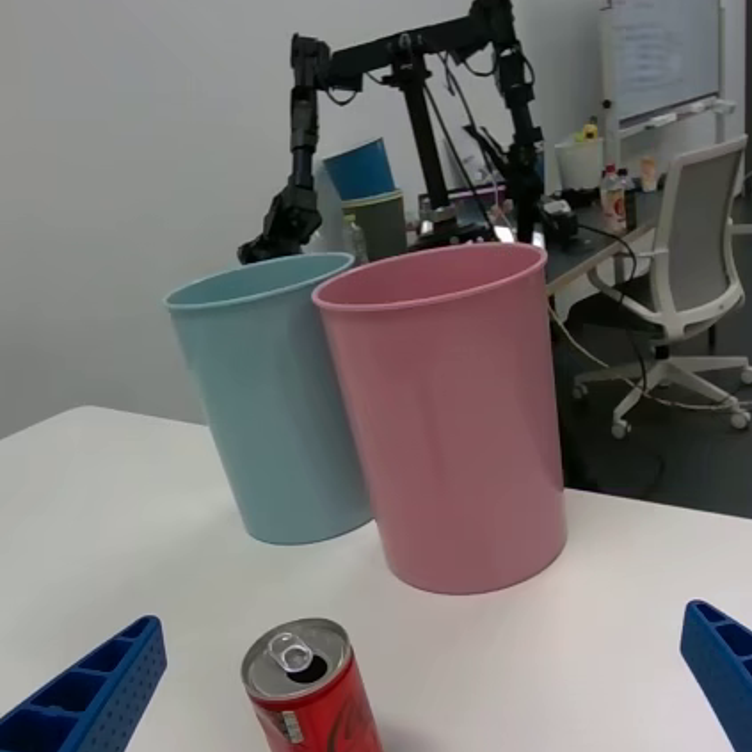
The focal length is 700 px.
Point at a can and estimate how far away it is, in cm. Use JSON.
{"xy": [320, 728], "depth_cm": 31.4}
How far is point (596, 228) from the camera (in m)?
2.254
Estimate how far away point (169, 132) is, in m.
1.720
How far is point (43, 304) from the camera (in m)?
1.525
